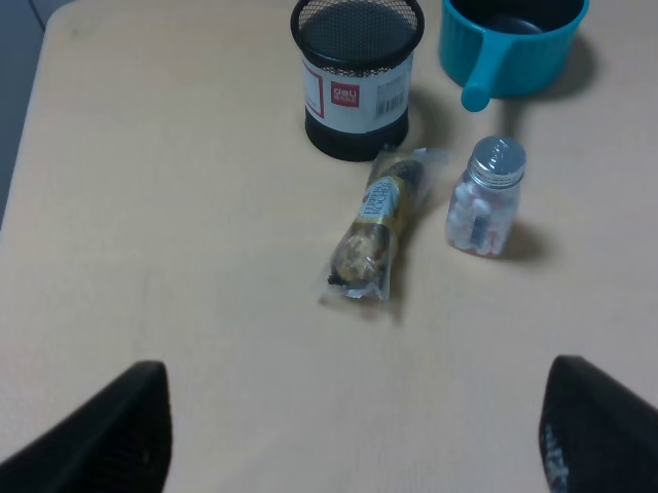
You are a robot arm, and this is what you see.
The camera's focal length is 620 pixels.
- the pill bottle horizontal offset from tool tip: 92 mm to the right.
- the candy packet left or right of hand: Right.
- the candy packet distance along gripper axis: 267 mm.
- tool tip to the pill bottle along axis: 262 mm.
